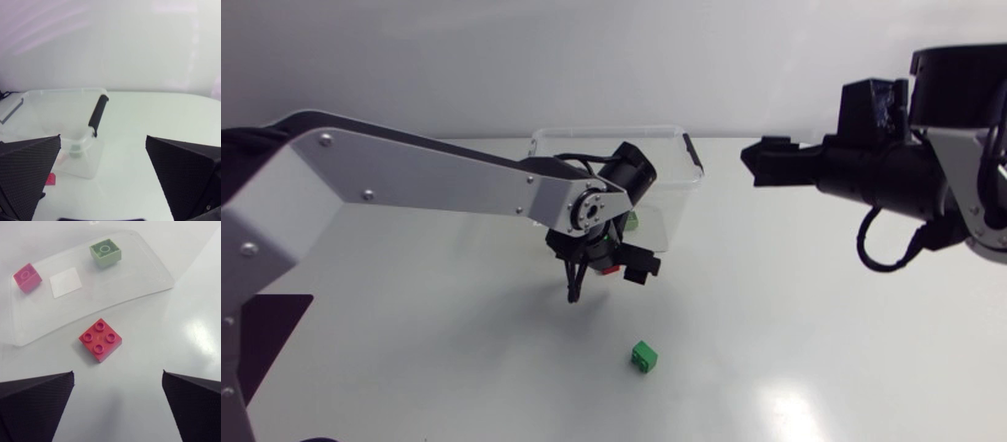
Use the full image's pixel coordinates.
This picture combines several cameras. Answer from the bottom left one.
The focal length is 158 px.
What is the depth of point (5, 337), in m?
0.180
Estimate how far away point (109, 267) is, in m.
0.206
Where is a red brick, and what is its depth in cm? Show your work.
Location: (101, 340)
Edge pixels: (89, 328), (112, 352)
Span in pixels = sqrt((112 - 89)^2 + (352 - 328)^2) = 33 px
True span ≈ 3.4 cm
Depth = focal length * true span / span in pixels = 158 * 3.4 / 33 = 16.3 cm
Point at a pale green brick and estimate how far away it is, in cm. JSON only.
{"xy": [105, 252], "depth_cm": 18.7}
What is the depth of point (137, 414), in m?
0.151
